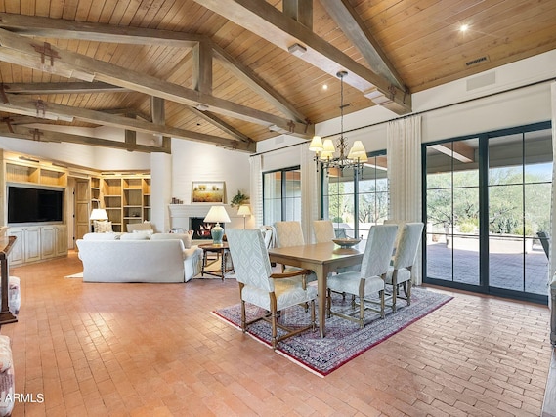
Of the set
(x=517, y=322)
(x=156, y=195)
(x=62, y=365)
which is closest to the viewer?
(x=62, y=365)

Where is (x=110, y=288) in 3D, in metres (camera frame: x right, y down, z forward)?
(-2.69, 1.29, 4.83)

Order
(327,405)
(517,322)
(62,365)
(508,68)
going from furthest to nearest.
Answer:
(508,68) > (517,322) > (62,365) > (327,405)

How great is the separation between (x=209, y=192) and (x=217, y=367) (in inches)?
275

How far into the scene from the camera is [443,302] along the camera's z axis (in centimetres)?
389

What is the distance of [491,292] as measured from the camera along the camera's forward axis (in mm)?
4181

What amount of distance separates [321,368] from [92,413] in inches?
61.9

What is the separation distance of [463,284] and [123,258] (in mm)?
5527

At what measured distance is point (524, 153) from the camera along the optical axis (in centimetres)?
391

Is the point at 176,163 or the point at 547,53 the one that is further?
the point at 176,163

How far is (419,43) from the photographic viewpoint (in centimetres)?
399

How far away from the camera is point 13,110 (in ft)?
16.1

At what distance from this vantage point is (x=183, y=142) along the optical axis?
918cm

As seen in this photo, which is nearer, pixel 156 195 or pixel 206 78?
pixel 206 78

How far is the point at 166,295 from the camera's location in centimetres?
443

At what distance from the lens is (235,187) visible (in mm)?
8979

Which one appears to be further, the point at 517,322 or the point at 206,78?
the point at 206,78

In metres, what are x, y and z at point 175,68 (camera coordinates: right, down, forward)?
(-1.99, -2.72, 5.79)

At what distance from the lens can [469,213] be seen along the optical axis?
14.5 feet

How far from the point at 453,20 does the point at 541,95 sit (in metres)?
1.48

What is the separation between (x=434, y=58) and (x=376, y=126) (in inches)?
59.3

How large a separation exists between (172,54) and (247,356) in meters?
5.13

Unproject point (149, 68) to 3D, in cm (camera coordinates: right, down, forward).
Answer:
(-250, -272, 581)
